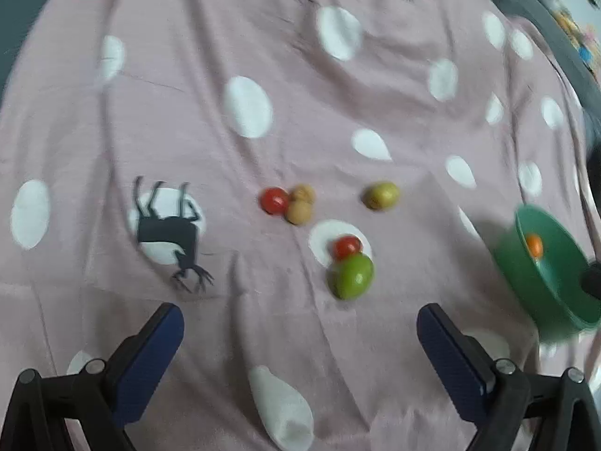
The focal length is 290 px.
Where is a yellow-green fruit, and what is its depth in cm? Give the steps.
Position in the image: (381, 195)
Endpoints: (380, 181), (380, 210)
Span in the image = 210 - 181 = 29 px
Actual span ~ 3.5 cm
Depth = focal length * actual span / span in the image = 290 * 3.5 / 29 = 35.0 cm
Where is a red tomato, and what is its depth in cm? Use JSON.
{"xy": [346, 247], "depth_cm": 27.7}
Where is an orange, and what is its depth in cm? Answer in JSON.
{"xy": [535, 244], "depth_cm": 31.4}
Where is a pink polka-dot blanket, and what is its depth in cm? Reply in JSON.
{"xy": [210, 60], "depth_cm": 26.5}
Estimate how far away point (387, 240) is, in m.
0.318
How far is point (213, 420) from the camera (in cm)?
16.0
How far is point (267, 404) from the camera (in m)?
0.158
